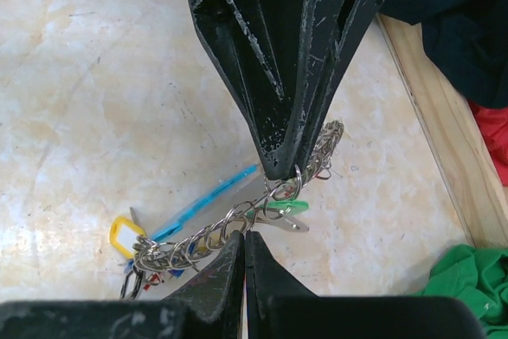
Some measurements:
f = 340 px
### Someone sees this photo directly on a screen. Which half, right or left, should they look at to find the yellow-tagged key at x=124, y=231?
Left.

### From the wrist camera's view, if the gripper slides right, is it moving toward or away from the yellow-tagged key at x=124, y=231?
Away from.

